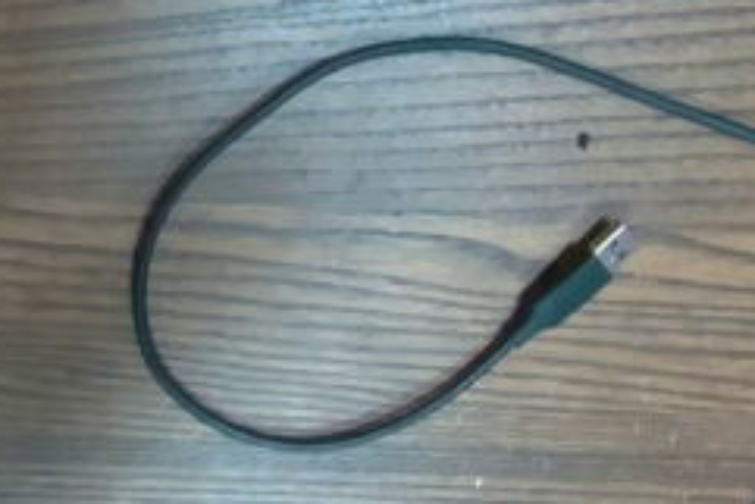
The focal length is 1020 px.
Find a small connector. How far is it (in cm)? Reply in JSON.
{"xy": [581, 273], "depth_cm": 31.2}
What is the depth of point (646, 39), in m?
0.305
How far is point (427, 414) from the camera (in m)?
0.318
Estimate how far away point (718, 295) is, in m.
0.321
